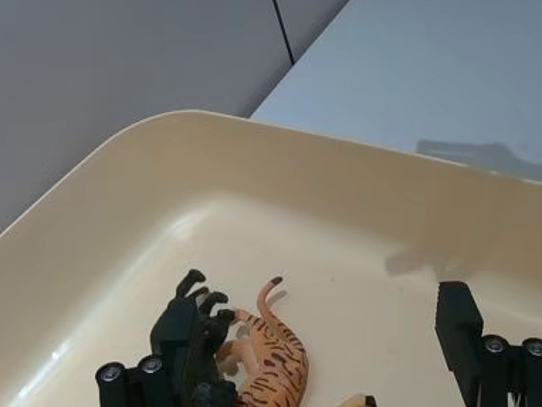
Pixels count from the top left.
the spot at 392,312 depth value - 30.4 cm
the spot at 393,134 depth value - 40.5 cm
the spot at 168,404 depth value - 14.6 cm
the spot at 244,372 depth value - 27.4 cm
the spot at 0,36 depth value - 28.1 cm
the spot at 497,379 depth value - 14.5 cm
